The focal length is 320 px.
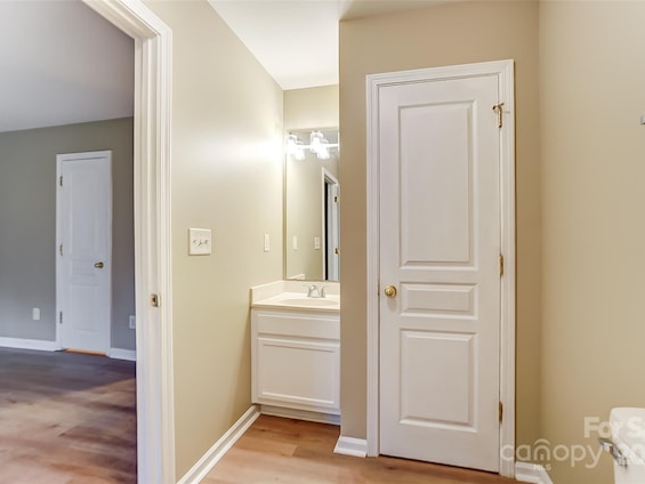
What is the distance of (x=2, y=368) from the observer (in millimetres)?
3186

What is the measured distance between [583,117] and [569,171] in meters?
0.21

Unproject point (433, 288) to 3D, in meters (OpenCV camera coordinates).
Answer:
(0.59, 0.25, 1.66)

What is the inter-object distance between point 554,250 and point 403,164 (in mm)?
825

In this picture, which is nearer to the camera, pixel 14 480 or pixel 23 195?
pixel 14 480

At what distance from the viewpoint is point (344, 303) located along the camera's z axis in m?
1.80

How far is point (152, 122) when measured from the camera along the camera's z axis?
140 cm

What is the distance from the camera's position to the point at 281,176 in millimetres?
2701

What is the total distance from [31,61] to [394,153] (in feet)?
8.61

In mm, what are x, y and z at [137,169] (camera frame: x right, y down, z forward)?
(-803, -316, 1422)

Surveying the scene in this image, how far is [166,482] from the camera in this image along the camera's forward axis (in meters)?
1.41

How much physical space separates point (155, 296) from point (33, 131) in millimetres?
3724

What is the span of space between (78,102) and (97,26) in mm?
1410

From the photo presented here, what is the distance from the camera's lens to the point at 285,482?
158 cm

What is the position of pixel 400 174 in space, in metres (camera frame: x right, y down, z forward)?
(0.43, -0.37, 1.71)

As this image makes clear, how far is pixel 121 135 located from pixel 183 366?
2902mm

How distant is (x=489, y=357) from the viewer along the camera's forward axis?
1585 mm

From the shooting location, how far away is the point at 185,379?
155cm

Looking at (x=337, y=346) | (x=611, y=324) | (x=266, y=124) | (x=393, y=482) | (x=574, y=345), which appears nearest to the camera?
(x=611, y=324)

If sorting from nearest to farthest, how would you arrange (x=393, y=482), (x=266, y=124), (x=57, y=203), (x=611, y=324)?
(x=611, y=324), (x=393, y=482), (x=266, y=124), (x=57, y=203)

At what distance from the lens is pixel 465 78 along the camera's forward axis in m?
1.61

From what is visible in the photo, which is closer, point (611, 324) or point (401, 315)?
point (611, 324)

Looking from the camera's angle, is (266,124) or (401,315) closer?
(401,315)
